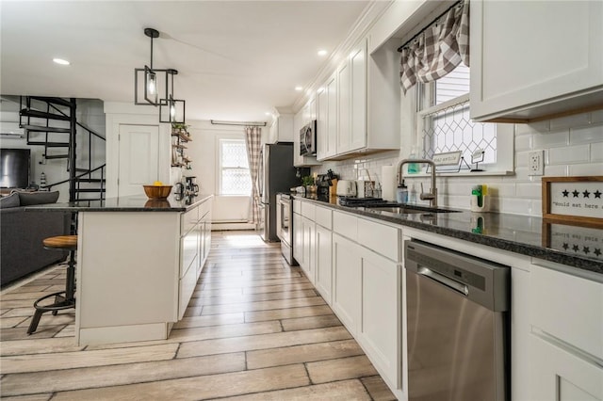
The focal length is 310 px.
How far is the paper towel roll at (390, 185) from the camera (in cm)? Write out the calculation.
Edges: (389, 165), (388, 200)
True size ≈ 29.5 cm
Size in the image = √((389 - 388)² + (200 - 165)²) = 35 px
Distance = focal length × true size / size in the image = 310 × 29.5 / 35 = 261.3 cm
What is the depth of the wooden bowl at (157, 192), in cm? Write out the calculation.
Edges: (143, 187), (172, 187)
True size ≈ 27.4 cm
Size in the image = 172 - 143 = 29 px
Distance = focal length × true size / size in the image = 310 × 27.4 / 29 = 292.9 cm
